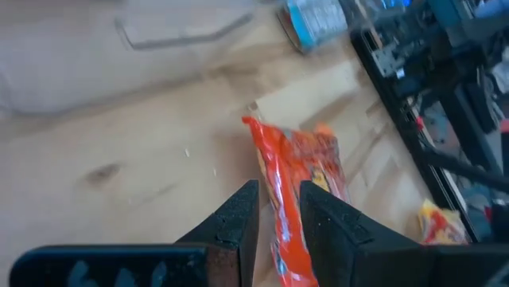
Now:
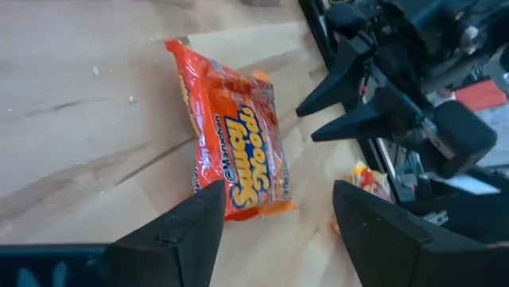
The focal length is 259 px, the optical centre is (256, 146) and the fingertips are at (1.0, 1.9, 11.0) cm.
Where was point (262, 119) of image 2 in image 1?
[331, 178]
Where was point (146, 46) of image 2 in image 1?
[223, 120]
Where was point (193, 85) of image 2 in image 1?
[271, 159]
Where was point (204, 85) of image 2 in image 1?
[281, 158]
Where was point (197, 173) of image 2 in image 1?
[278, 245]
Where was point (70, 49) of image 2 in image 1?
[165, 136]
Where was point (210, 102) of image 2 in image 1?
[287, 174]
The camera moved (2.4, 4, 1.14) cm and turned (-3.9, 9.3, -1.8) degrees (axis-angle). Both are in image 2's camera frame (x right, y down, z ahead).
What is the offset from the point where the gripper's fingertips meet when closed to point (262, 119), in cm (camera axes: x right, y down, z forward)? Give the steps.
Same point in image 1: (331, 178)
Lens distortion: small
Without the rotation = (331, 178) rotated by (3.9, -9.3, 1.8) degrees = (286, 161)
Shift in y = 161 − 119 = 42 px
Pixels from centre = 161 − 146 = 15 px
Depth = (focal length × move down − pixels from centre × move ahead) ÷ shift = (259 × 4 − 15 × 1.14) ÷ 42 = (1036 − 17.1) ÷ 42 = 1018.9 ÷ 42 = 24.3 cm
Right of the camera = (x − centre x) × depth ÷ focal length = (262 − 256) × 24.3 ÷ 259 = 0.6 cm
Down from the camera = (y − centre y) × depth ÷ focal length = (119 − 146) × 24.3 ÷ 259 = -2.5 cm
Offset = (right, down, depth) − fingertips = (0.6, -2.5, 24.3) − (1.0, 1.9, 11.0) = (-0.4, -4.4, 13.3) cm
If I closed now, would that point be between the fingertips? no
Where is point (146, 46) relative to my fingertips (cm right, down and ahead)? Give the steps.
Same point in image 1: (223, 120)
Lens distortion: small
Without the rotation = (223, 120) rotated by (3.9, -9.3, 1.8) degrees = (180, 99)
Shift in y = 99 − 46 = 53 px
Pixels from centre = 99 − 146 = -47 px
Depth = (focal length × move down − pixels from centre × move ahead) ÷ shift = (259 × 4 − (-47) × 1.14) ÷ 53 = (1036 − (-53.58)) ÷ 53 = 1089.58 ÷ 53 = 20.6 cm
Right of the camera = (x − centre x) × depth ÷ focal length = (146 − 256) × 20.6 ÷ 259 = -8.7 cm
Down from the camera = (y − centre y) × depth ÷ focal length = (46 − 146) × 20.6 ÷ 259 = -8.0 cm
Offset = (right, down, depth) − fingertips = (-8.7, -8.0, 20.6) − (1.0, 1.9, 11.0) = (-9.7, -9.9, 9.6) cm
If I closed now, would that point be between the fingertips? no
